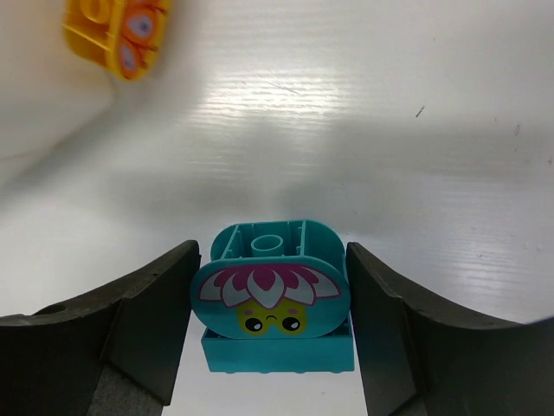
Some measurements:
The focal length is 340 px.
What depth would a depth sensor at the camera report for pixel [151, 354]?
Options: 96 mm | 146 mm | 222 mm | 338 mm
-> 96 mm
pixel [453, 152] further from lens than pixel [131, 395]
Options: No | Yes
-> Yes
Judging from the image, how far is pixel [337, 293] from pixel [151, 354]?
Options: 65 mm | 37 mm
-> 65 mm
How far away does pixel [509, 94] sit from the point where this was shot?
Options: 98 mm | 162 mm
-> 162 mm
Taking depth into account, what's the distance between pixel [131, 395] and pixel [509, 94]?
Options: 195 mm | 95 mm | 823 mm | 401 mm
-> 195 mm
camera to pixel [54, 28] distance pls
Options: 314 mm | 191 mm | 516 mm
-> 191 mm
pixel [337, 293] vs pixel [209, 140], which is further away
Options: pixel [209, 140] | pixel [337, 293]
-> pixel [209, 140]
